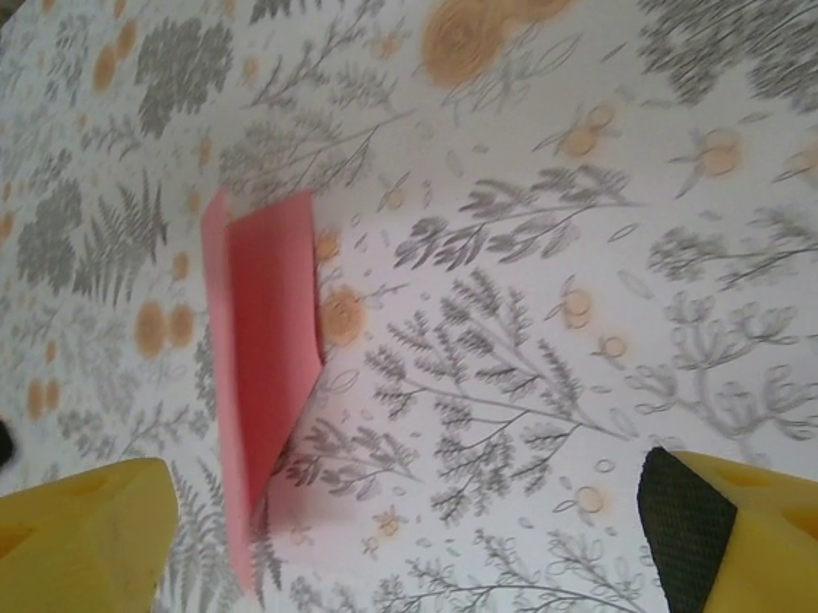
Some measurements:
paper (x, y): 267,352
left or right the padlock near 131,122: no padlock visible
